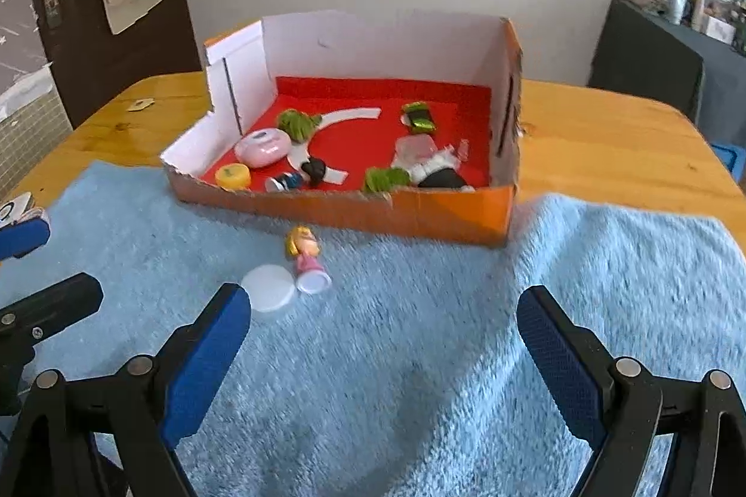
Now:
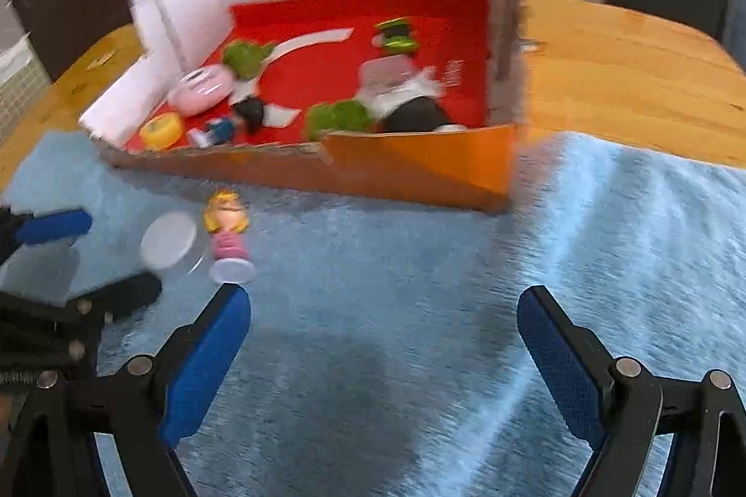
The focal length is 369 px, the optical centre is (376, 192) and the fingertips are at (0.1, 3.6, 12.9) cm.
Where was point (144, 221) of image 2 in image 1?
[223, 246]
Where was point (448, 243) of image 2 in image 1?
[465, 268]
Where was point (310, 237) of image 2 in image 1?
[369, 262]
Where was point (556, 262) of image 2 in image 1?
[540, 276]
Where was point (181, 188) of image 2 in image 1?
[254, 222]
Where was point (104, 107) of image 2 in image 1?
[178, 150]
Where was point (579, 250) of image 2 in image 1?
[555, 271]
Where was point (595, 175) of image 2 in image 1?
[567, 222]
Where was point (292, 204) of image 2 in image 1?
[351, 238]
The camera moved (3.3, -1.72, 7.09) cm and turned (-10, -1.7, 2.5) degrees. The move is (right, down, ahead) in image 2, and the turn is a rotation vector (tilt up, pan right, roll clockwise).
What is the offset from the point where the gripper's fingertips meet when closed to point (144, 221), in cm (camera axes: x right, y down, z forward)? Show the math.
Same point in image 1: (223, 246)
Lens distortion: too large to triangulate
Depth by eye ~ 18.9 cm
Right of the camera ~ -13.9 cm
Down from the camera ~ 1.7 cm
From the fingertips = (right, down, depth) - fingertips = (-13.9, 1.7, 18.9) - (0.1, 3.6, 12.9) = (-14.0, -1.9, 6.0) cm
Would closing now pinch that exact spot? no
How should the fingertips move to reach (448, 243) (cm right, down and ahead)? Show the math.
Same point in image 1: (465, 268)
Lens distortion: small
Without the rotation = (465, 268) rotated by (10, 1.7, -2.5) degrees = (477, 199)
Disparity in y = 199 - 243 = -44 px
Pixels from centre = 199 - 192 = 7 px
Depth = (focal length * move down - pixels from centre * move ahead) / disparity = (369 * (-1.72) - 7 * 7.09) / (-44) = (-634.68 - 49.63) / (-44) = -684.31 / (-44) = 15.6 cm
Right of the camera = (x - centre x) * depth / focal length = (448 - 376) * 15.6 / 369 = 3.0 cm
Down from the camera = (y - centre y) * depth / focal length = (243 - 192) * 15.6 / 369 = 2.2 cm
From the fingertips = (right, down, depth) - fingertips = (3.0, 2.2, 15.6) - (0.1, 3.6, 12.9) = (2.9, -1.4, 2.7) cm
Would closing now pinch that exact spot? no
